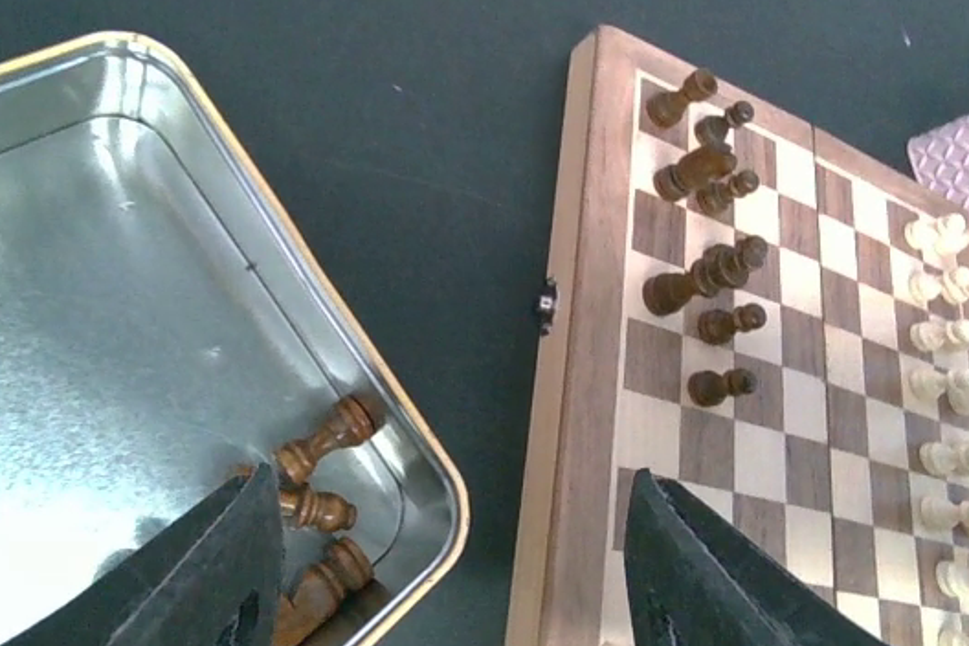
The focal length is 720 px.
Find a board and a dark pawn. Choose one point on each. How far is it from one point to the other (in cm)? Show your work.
Board: pixel (806, 463), depth ≈ 32.1 cm
Dark pawn: pixel (709, 386), depth ≈ 29.7 cm
Difference across the image ≈ 6.5 cm
Depth difference = 32.1 - 29.7 = 2.4 cm
Total distance = √(difference across the image² + depth difference²) = √(6.5² + 2.4²) = 6.9 cm
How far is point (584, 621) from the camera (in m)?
0.252
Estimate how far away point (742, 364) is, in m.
0.320
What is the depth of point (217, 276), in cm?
25.1
